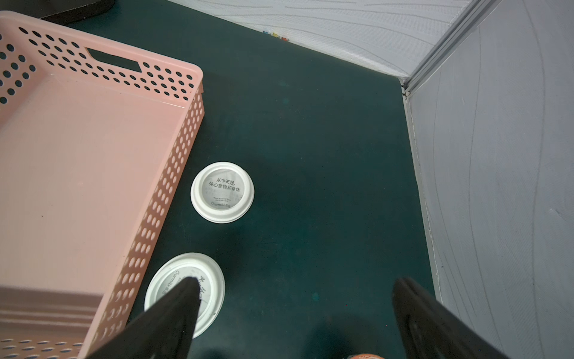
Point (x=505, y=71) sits 350 millimetres from the camera.
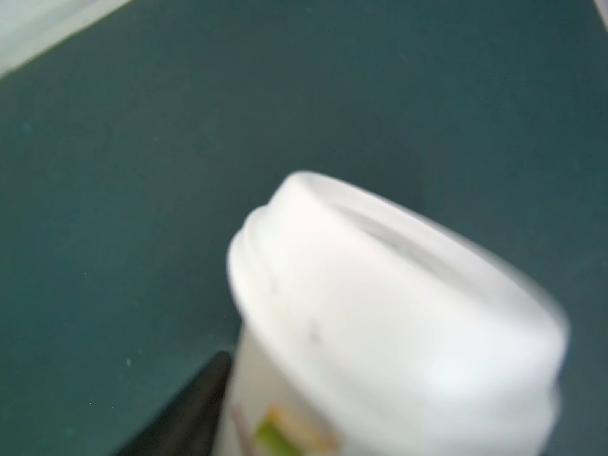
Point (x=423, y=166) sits 102 millimetres from the camera.
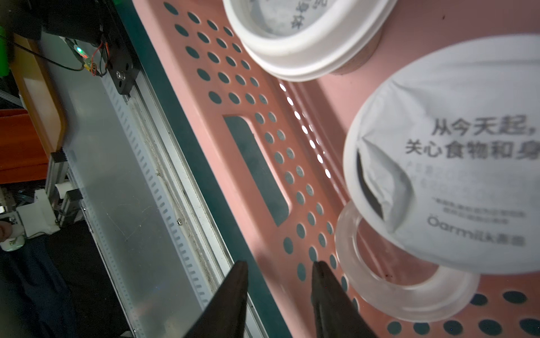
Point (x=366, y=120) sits 76 millimetres from the camera.
